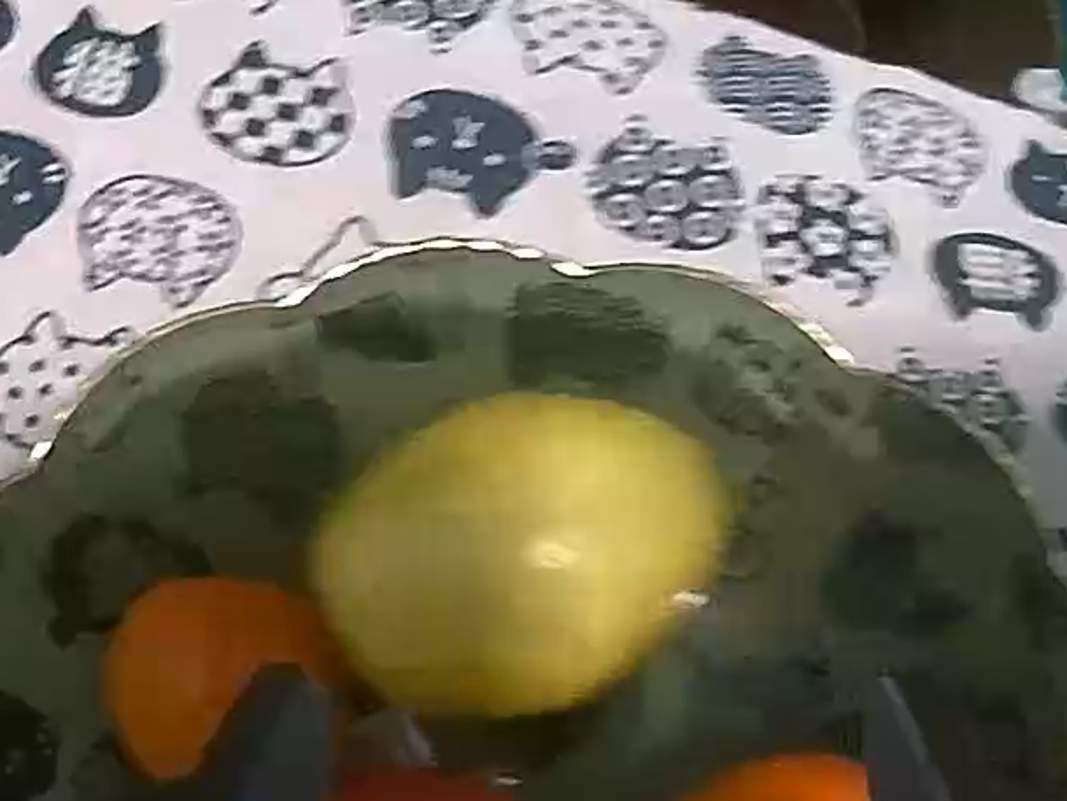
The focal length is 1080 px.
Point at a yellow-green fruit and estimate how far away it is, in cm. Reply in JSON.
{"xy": [505, 563], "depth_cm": 17.6}
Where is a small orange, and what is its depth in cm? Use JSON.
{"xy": [193, 642], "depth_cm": 17.3}
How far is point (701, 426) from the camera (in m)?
0.260
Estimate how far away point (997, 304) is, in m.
0.286
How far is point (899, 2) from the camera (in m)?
0.623
